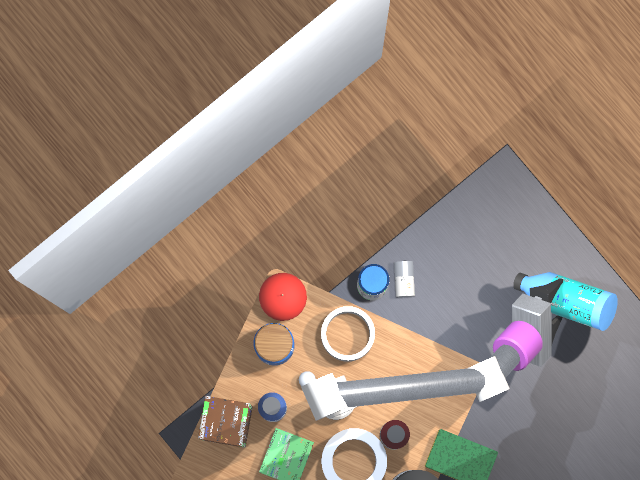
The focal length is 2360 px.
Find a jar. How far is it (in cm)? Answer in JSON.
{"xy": [274, 344], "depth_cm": 401.9}
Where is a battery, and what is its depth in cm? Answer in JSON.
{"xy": [404, 279], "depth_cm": 410.2}
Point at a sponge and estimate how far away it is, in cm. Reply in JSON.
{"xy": [460, 457], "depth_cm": 406.8}
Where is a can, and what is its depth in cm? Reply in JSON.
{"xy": [373, 282], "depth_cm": 400.0}
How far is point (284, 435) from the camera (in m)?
4.078
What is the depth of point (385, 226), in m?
4.760
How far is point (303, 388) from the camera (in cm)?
363.8
